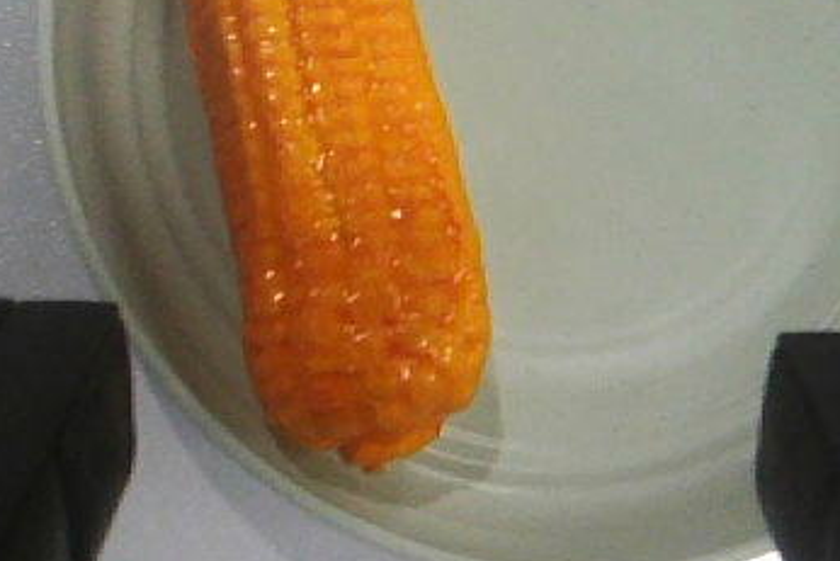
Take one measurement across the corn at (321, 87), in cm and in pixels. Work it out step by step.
Real size ≈ 3.9 cm
Opposite edges: (208, 108), (430, 68)
Size in the image = √((430 - 208)² + (108 - 68)²) = 226 px
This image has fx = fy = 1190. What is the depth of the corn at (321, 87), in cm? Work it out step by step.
Distance = focal length · real size / size in the image = 1190 · 3.9 / 226 = 20.5 cm
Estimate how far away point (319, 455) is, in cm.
20.8
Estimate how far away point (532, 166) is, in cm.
23.7
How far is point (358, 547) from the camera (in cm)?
22.7
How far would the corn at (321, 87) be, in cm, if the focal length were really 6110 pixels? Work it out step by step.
Distance = focal length · real size / size in the image = 6110 · 3.9 / 226 = 105.4 cm
